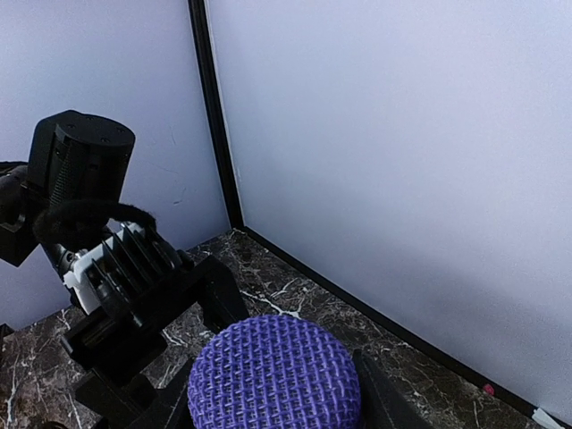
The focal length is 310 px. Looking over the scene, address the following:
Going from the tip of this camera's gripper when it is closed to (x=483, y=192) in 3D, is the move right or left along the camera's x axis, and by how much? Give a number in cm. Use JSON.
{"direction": "right", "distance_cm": 23.5}

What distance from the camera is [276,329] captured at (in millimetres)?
75

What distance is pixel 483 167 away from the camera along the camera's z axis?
287 millimetres

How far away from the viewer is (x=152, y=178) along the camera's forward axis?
70.0 cm

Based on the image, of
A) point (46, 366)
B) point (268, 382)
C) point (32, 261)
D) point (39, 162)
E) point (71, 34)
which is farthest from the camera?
point (32, 261)

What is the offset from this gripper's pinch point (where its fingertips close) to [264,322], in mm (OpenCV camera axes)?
(-4, -24, -17)

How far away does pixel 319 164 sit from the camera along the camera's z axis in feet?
1.69

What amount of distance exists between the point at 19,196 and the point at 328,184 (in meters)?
0.45

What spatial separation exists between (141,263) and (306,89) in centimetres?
43.6

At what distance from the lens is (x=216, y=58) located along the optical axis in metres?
0.65

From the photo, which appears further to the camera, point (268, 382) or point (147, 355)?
point (147, 355)

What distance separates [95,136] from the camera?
0.16m

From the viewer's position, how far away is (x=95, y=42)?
50.6 cm

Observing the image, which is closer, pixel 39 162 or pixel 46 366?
pixel 39 162

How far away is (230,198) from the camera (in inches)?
32.90

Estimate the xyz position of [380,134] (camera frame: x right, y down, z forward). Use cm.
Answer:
(13.9, -10.9, 39.0)

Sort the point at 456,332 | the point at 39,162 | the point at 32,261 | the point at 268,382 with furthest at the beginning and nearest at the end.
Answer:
the point at 32,261 → the point at 456,332 → the point at 39,162 → the point at 268,382

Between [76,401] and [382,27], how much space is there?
0.72 metres

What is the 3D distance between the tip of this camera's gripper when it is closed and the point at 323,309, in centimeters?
46.3

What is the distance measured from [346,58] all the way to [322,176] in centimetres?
20.8

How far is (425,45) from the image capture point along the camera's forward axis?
11.08 inches

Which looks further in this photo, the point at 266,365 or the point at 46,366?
the point at 46,366

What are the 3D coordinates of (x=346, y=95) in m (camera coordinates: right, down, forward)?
(0.098, -0.171, 0.408)

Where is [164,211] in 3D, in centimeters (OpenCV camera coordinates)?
(-29.0, -1.0, 74.7)

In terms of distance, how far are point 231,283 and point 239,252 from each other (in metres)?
0.54

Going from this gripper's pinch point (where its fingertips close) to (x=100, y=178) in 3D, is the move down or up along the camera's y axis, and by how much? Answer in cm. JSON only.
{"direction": "up", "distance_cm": 7.5}

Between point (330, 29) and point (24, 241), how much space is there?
1.437ft
